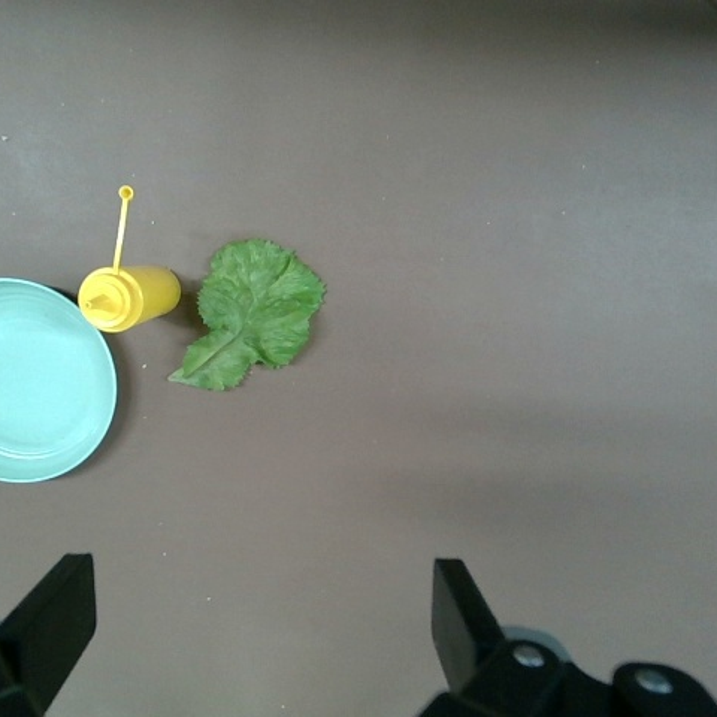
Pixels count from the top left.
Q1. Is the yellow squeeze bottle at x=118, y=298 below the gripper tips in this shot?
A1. No.

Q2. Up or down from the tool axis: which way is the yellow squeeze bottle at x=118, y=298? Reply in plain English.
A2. For pointing at the yellow squeeze bottle at x=118, y=298, the required vertical shift in the gripper's frame is up.

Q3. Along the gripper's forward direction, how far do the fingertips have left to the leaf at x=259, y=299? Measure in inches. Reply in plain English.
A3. Along where the gripper points, the separation between its tips and the leaf at x=259, y=299 is 15.5 in.

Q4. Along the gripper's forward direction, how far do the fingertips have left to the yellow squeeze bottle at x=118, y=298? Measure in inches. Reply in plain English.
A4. Along where the gripper points, the separation between its tips and the yellow squeeze bottle at x=118, y=298 is 10.1 in.

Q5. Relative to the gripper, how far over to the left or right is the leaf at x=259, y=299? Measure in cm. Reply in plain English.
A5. Laterally, the leaf at x=259, y=299 lies away from the gripper tips by 3.1 cm to the left.

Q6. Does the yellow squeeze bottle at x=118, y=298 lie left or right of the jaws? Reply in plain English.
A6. Relative to the gripper, the yellow squeeze bottle at x=118, y=298 is on the left.

